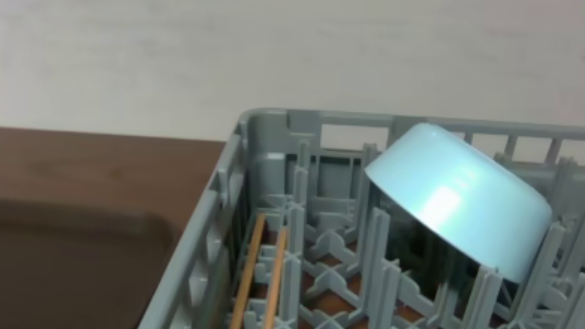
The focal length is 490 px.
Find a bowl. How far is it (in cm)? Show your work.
Location: (487, 211)
Endpoints: (391, 146), (537, 248)
Apparent span = √((537 − 391)² + (248 − 146)²) = 178 px
Real span ≈ 10.1 cm
Depth = focal length × real span ÷ apparent span = 490 × 10.1 ÷ 178 = 27.8 cm
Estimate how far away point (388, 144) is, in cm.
44.3
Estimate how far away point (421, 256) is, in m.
0.382
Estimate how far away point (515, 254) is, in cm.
26.4
